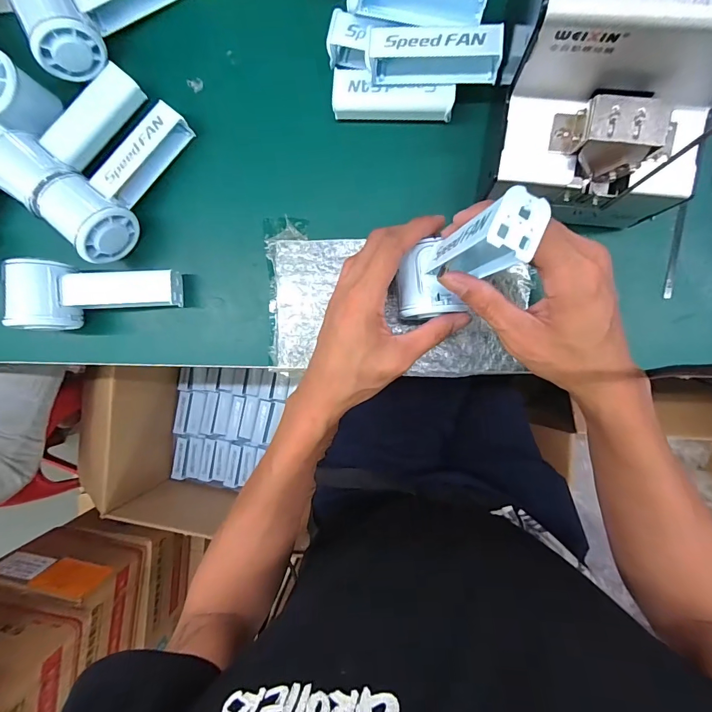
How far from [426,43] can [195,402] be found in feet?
2.834

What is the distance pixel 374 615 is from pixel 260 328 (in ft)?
0.816

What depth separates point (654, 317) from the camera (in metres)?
0.329

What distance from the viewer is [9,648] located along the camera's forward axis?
0.557m

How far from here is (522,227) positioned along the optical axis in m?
0.193

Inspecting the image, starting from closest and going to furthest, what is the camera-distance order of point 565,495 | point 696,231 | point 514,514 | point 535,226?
point 535,226 < point 696,231 < point 514,514 < point 565,495

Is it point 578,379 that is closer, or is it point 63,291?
point 578,379

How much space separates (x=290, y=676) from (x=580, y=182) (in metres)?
0.341

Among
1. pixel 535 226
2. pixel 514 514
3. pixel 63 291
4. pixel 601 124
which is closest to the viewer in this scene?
pixel 535 226

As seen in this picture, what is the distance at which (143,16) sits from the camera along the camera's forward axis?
14.30 inches

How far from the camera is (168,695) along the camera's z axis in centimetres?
22.7

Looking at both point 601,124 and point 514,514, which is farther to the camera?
point 514,514

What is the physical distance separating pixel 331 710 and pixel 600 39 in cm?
36.4

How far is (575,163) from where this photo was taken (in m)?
0.254

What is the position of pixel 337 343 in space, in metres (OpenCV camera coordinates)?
(-0.014, -0.009, 0.288)

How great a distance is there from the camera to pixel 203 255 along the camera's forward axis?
1.243 feet

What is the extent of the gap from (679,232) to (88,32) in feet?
1.758

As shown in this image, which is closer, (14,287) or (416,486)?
(14,287)

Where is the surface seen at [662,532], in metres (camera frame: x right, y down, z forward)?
(0.227, 0.131, 0.287)

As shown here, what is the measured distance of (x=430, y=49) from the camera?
291 mm

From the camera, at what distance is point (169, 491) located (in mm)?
910

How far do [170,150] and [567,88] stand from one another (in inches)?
12.96

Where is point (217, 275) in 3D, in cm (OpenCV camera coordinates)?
(-13.4, -7.8, 37.6)
